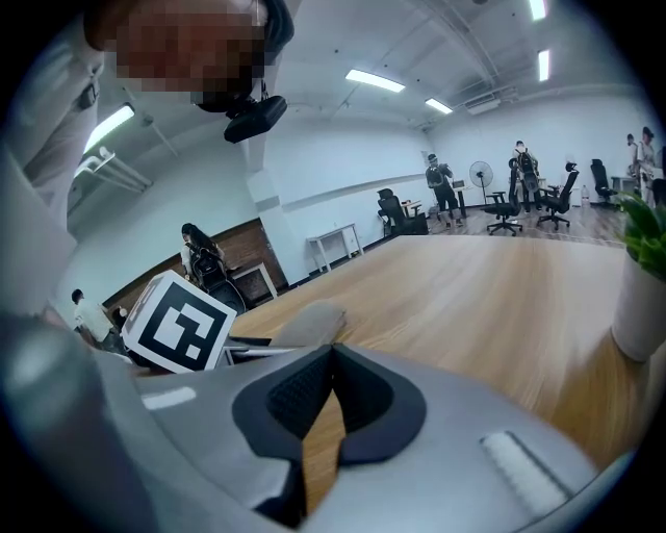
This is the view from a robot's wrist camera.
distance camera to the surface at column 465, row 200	4.11 meters.
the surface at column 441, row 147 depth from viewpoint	3.89 meters.
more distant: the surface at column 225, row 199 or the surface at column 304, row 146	The surface at column 304, row 146.
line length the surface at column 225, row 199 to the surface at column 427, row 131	6.42 meters.
